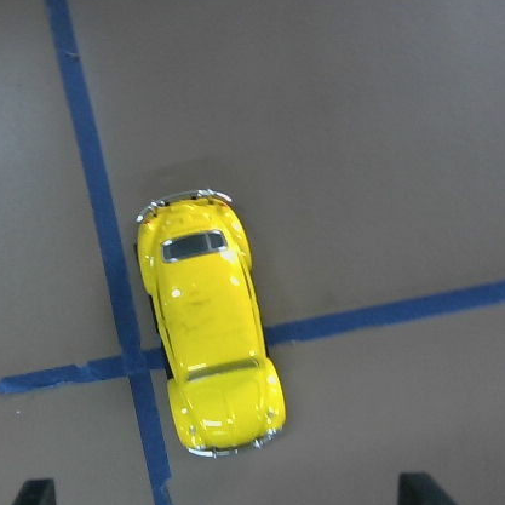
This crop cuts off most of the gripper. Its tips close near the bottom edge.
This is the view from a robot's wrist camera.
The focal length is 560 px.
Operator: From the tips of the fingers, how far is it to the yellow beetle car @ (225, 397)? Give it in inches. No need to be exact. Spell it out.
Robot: three inches
